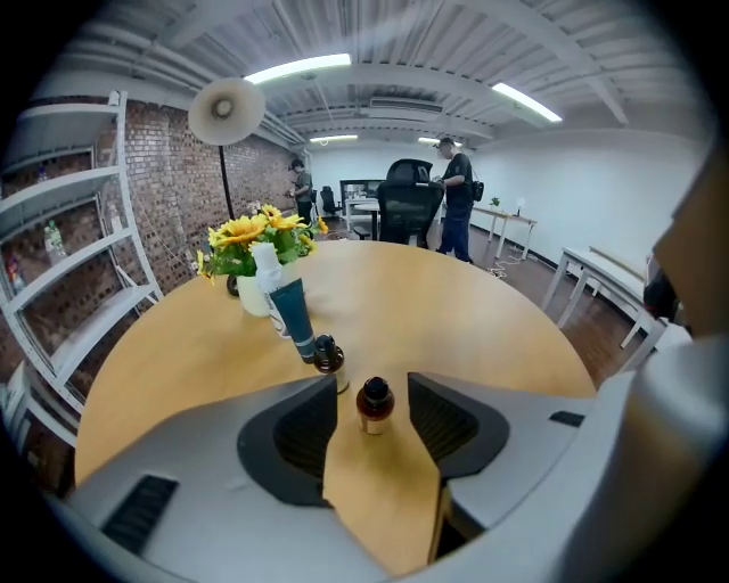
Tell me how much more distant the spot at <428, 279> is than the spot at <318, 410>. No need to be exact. 0.32 meters
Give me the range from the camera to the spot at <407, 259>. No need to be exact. 0.52 meters
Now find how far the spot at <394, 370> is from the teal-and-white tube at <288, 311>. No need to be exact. 0.14 meters
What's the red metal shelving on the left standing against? The shelving is white, not red, and it's against a brick wall.
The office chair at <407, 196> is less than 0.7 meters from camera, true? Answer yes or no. no
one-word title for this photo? Workspace
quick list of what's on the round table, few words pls flowers in a pot, white bottle, tube, two small dark bottles
